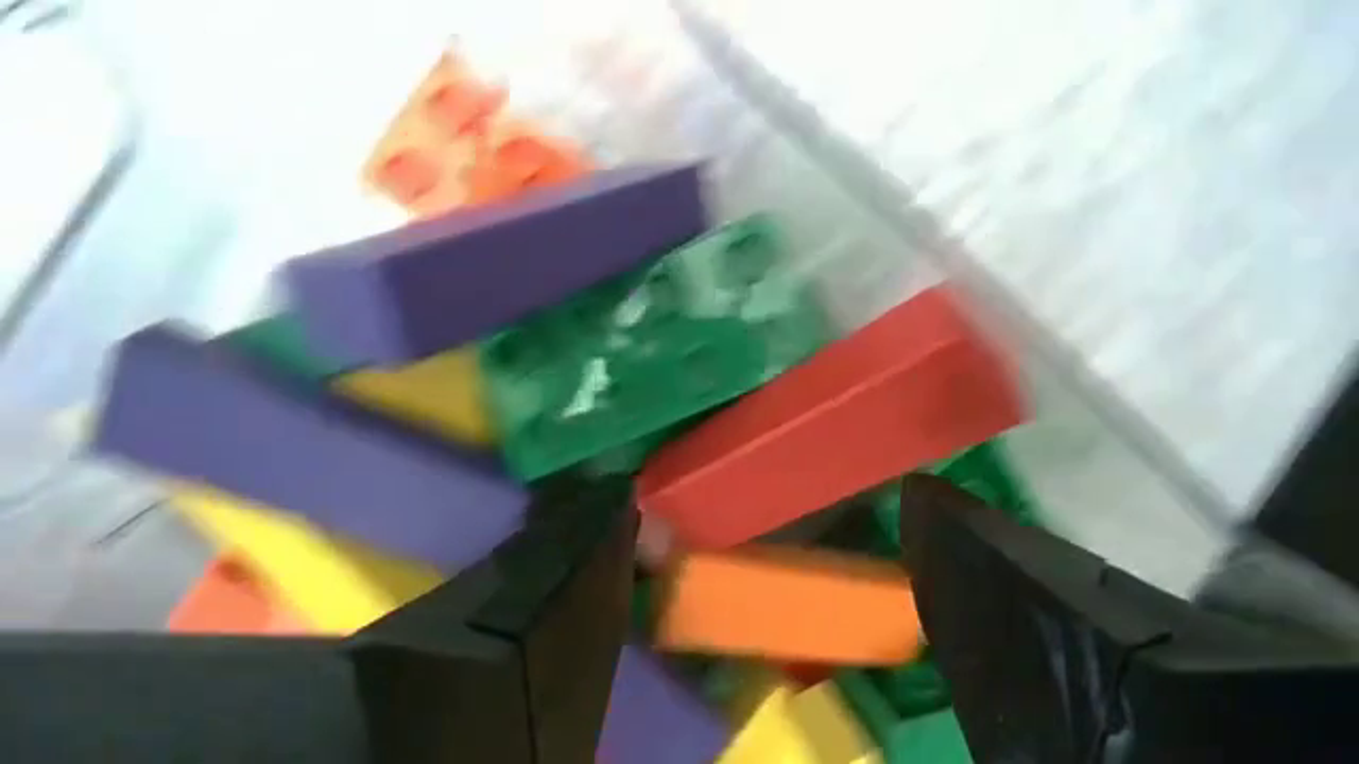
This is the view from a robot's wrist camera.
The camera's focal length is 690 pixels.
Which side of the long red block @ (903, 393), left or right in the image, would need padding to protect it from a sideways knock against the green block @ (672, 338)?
left

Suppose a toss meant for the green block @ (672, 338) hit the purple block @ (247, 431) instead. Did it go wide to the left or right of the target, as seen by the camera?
left

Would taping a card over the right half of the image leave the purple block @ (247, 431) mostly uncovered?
yes

